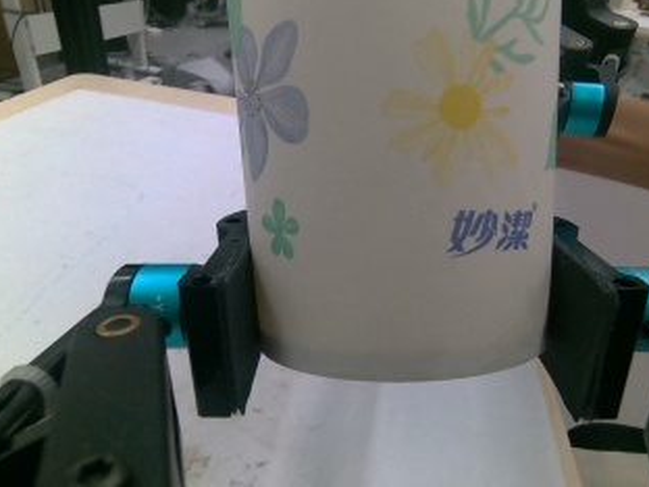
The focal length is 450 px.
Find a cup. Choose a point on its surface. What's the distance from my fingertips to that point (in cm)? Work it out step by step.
Where the fingertips would meet: at (390, 266), depth ≈ 11.4 cm
Cup: at (400, 175), depth ≈ 7.1 cm
Ahead = object depth - fingertip depth = 7.1 - 11.4 = -4.3 cm
Right of the fingertips ≈ -0.2 cm
Down from the fingertips ≈ -1.7 cm
Straight-line distance = √(ahead² + right² + down²) = √((-4.3)² + (-0.2)² + (-1.7)²) = 4.6 cm
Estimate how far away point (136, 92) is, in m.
0.58
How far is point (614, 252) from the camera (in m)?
1.58
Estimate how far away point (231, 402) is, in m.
0.08
